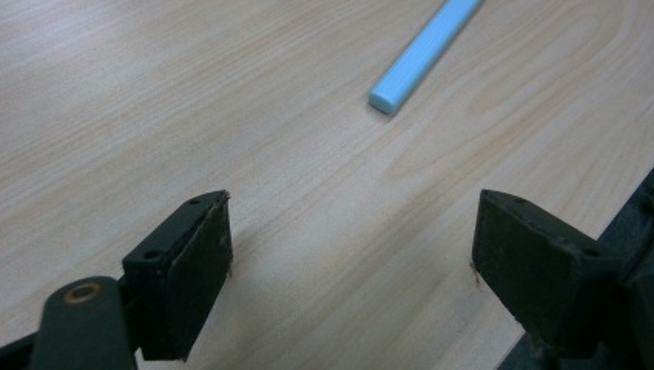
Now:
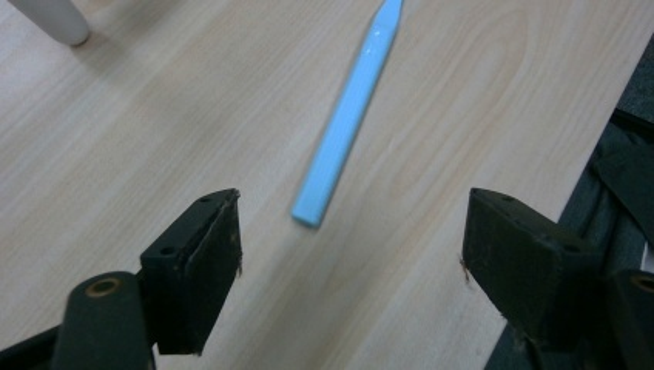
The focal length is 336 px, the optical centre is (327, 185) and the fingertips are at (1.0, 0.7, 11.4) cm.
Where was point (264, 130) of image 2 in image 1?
[355, 28]
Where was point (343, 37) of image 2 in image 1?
out of view
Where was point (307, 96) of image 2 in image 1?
[401, 13]
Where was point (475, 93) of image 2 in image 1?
[565, 49]
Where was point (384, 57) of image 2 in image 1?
[480, 1]
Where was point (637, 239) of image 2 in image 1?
out of view
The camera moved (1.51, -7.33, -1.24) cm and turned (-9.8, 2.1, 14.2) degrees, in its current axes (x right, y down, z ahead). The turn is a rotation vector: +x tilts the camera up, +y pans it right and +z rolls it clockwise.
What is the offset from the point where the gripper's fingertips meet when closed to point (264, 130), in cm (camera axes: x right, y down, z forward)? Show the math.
Same point in image 1: (355, 28)
Lens distortion: small
Corrected for the turn = (355, 28) rotated by (9.8, -2.1, -14.2) degrees = (294, -49)
Disparity in y = -49 − 130 = -179 px
Pixels from centre = -49 − 185 = -234 px
Depth = (focal length × move down − pixels from centre × move ahead) / disparity = (336 × (-7.33) − (-234) × (-1.24)) / (-179) = (-2462.88 − 290.16) / (-179) = -2753.04 / (-179) = 15.4 cm
Right of the camera = (x − centre x) × depth / focal length = (264 − 327) × 15.4 / 336 = -2.9 cm
Down from the camera = (y − centre y) × depth / focal length = (130 − 185) × 15.4 / 336 = -2.5 cm
Offset = (right, down, depth) − fingertips = (-2.9, -2.5, 15.4) − (1.0, 0.7, 11.4) = (-3.9, -3.2, 4.0) cm
Would the fingertips close on that exact spot? no
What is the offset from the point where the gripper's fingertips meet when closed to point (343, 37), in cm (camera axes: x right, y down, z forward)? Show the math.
Same point in image 1: out of view, so can't triangulate
Depth ≈ 16.7 cm
Right of the camera = (x − centre x) × depth / focal length = (343 − 327) × 16.7 / 336 = 0.8 cm
Down from the camera = (y − centre y) × depth / focal length = (37 − 185) × 16.7 / 336 = -7.4 cm
Offset = (right, down, depth) − fingertips = (0.8, -7.4, 16.7) − (1.0, 0.7, 11.4) = (-0.2, -8.1, 5.3) cm
Would the fingertips close on that exact spot? no
